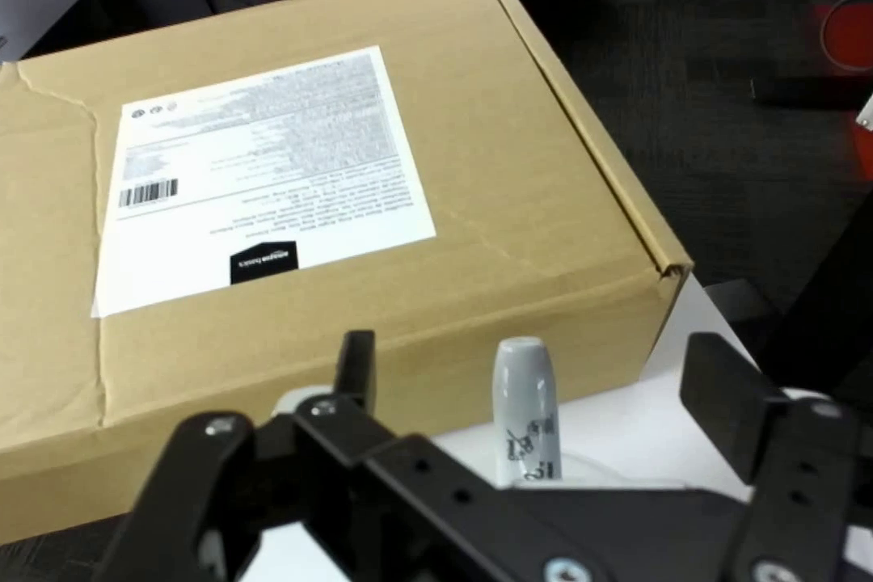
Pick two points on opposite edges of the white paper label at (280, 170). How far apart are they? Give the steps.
True size ≈ 13.7 cm
Edges: (107, 212), (405, 140)
Size in pixels = sqrt((405 - 107)^2 + (212 - 140)^2) = 307 px
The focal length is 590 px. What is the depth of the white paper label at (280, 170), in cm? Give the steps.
Distance from the camera = focal length * true size / size in pixels = 590 * 13.7 / 307 = 26.3 cm
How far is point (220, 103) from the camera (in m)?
0.30
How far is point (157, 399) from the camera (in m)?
0.21
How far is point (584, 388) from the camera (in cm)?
26.6
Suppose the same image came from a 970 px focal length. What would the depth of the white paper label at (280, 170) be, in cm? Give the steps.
Distance from the camera = focal length * true size / size in pixels = 970 * 13.7 / 307 = 43.3 cm
